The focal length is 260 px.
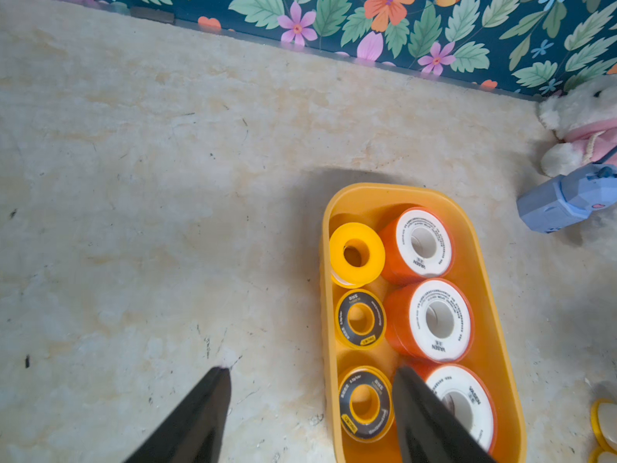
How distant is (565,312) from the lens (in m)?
0.331

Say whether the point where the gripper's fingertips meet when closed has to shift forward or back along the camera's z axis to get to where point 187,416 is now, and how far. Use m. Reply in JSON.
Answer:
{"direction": "back", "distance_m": 0.031}

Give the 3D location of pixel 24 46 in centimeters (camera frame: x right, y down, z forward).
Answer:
(-33.0, -20.3, 31.2)

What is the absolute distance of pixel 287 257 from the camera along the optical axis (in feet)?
0.930

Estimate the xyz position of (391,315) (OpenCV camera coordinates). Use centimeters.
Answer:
(8.4, 7.9, 25.8)

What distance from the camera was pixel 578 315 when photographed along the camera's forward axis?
33.3cm

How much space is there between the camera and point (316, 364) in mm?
253

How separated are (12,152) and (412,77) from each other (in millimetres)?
522

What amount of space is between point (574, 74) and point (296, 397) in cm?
69.3

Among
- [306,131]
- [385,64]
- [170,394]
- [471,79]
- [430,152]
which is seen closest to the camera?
[170,394]

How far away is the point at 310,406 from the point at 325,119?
0.322 metres

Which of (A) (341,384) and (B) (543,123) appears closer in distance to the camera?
(A) (341,384)

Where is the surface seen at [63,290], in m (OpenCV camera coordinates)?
(-0.216, 0.049, 0.236)

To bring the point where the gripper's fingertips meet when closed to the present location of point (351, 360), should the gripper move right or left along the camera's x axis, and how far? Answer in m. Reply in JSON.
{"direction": "right", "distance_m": 0.039}

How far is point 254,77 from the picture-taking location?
14.19 inches

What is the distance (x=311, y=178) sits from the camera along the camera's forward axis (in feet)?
1.060

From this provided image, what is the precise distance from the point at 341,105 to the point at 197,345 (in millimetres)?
335

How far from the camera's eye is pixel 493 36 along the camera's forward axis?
1.345 feet

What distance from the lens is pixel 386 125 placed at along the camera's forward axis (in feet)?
1.244

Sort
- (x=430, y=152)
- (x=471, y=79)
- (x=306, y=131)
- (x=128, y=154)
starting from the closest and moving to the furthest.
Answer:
(x=128, y=154) < (x=306, y=131) < (x=430, y=152) < (x=471, y=79)

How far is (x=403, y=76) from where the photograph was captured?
421 millimetres

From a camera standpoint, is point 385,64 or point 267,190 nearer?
point 267,190

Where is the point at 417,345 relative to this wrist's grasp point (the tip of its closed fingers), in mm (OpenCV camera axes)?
(93, 43, 130)

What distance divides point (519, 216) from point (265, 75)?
16.31 inches

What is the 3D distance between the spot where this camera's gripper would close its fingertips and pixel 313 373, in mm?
173

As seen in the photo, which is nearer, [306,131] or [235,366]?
[235,366]

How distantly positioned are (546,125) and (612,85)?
3.42 inches
